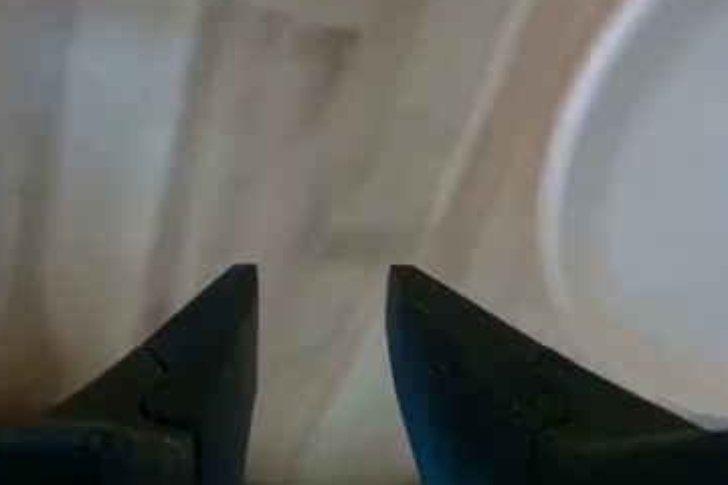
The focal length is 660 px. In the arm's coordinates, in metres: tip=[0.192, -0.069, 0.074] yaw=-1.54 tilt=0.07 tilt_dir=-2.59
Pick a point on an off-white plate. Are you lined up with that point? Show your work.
Off-white plate: at (726, 186)
Where the gripper would land: (295, 122)
Offset right in the image ≈ 0.141 m
Offset up in the image ≈ -0.025 m
Image right, in the arm's axes = (cos(yaw), sin(yaw)) = (cos(-1.54), sin(-1.54)) = (0.031, -1.000)
Image up, in the arm's axes = (-sin(yaw), cos(yaw)) = (1.000, 0.031)
Move = offset right · image right + offset up · image up = 0.141 · (0.031, -1.000) + (-0.025) · (1.000, 0.031) = (-0.021, -0.142) m
New position = tip + move = (0.192, -0.069) + (-0.021, -0.142) = (0.171, -0.211) m
Distance to move = √((-0.021)² + (-0.142)²) = 0.144 m
Lined up (within 0.02 m)? 0.144 ≥ 0.02, so no
